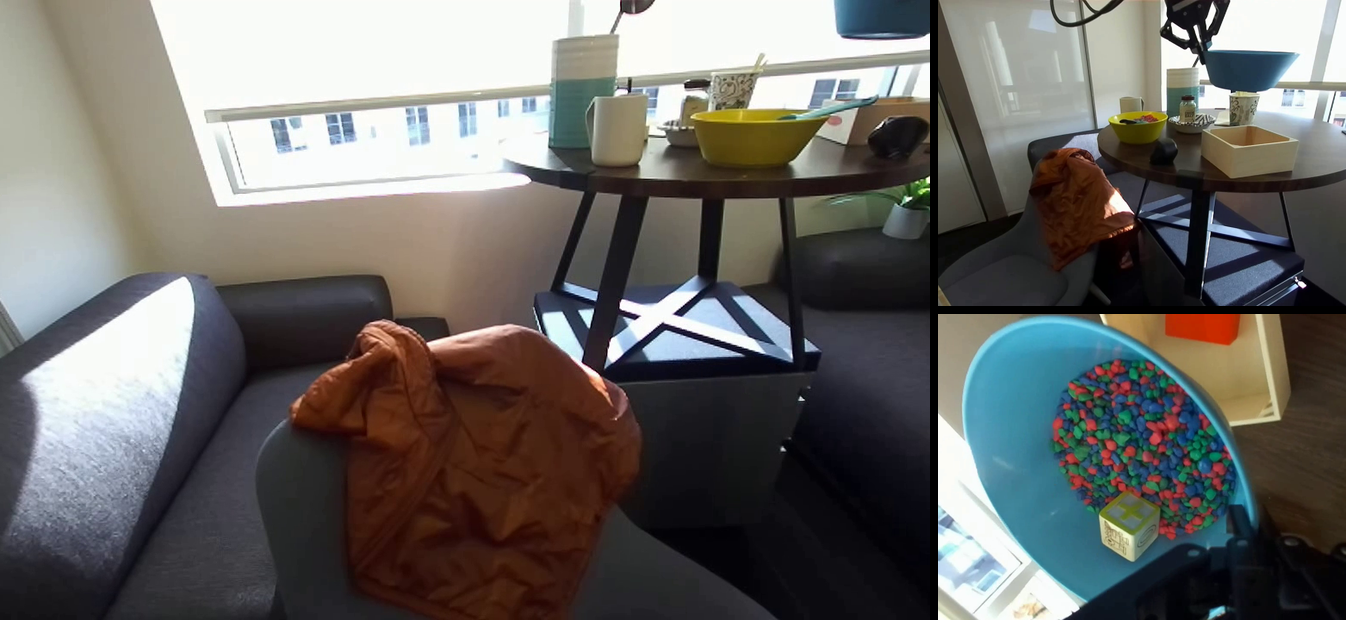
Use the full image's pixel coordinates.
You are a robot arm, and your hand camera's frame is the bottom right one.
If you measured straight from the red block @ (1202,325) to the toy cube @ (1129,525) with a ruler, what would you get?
In the real scene, the red block @ (1202,325) and the toy cube @ (1129,525) are separated by 18.9 cm, point to point.
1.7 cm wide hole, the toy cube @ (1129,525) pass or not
nope
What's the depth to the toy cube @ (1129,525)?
The z-distance from the camera to the toy cube @ (1129,525) is 21.5 cm.
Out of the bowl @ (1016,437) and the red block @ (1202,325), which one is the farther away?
Between the bowl @ (1016,437) and the red block @ (1202,325), the one lying at greater depth is the red block.
